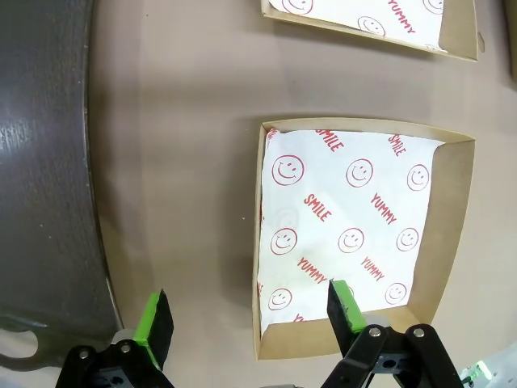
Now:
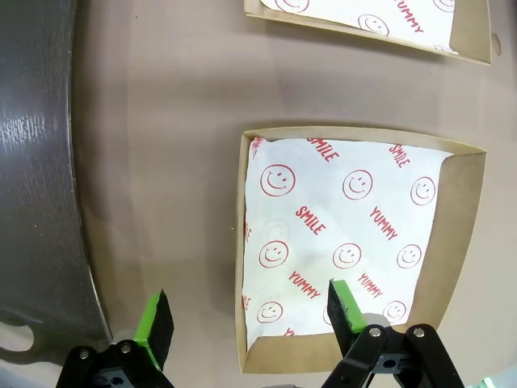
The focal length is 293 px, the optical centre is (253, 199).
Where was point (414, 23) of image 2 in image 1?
[406, 25]
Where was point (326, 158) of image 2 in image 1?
[332, 148]
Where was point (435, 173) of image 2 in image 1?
[428, 160]
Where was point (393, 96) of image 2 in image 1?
[389, 91]
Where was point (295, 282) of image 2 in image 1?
[303, 268]
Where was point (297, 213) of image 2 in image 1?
[305, 201]
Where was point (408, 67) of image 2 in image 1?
[402, 64]
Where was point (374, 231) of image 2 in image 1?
[375, 216]
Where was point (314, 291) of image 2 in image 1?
[321, 276]
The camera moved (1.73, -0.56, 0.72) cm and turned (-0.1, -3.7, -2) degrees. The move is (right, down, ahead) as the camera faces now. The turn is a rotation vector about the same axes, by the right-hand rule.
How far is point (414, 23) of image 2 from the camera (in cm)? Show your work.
Match in image 1: (406, 25)
Lens distortion: too large to triangulate
Depth ~ 12.6 cm
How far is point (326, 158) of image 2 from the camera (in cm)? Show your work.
Match in image 1: (332, 148)
Lens distortion: small
Without the rotation = (332, 148) rotated by (0.1, 3.7, 2) degrees = (355, 150)
Disparity in x = 355 - 326 = 29 px
Pixels from centre = 355 - 253 = 102 px
Depth = (focal length * move right - pixels from centre * move ahead) / disparity = (293 * 1.73 - 102 * 0.72) / 29 = (506.89 - 73.44) / 29 = 433.45 / 29 = 14.9 cm
